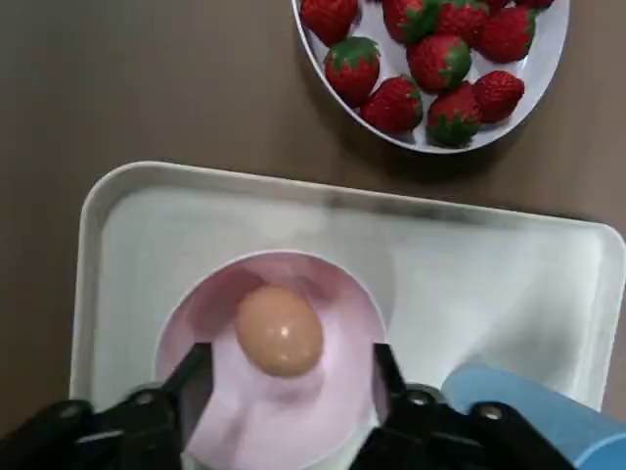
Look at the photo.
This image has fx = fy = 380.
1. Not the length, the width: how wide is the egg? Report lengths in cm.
4.6 cm
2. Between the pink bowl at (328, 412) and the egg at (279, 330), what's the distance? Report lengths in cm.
9.0 cm
